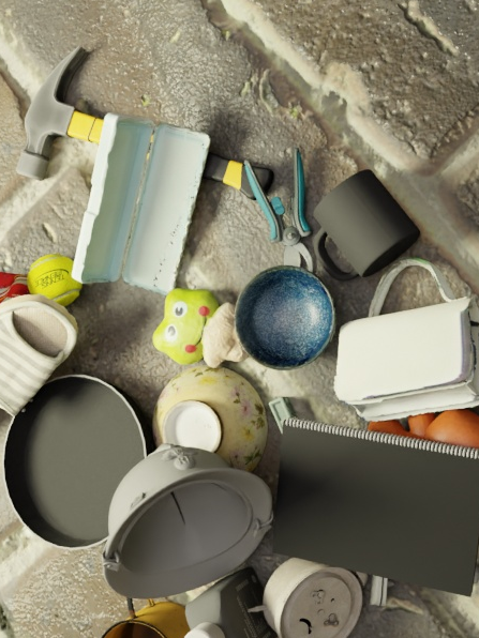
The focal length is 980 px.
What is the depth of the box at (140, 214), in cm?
112.6
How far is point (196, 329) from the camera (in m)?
1.110
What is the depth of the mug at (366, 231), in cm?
106.3
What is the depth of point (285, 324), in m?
1.059
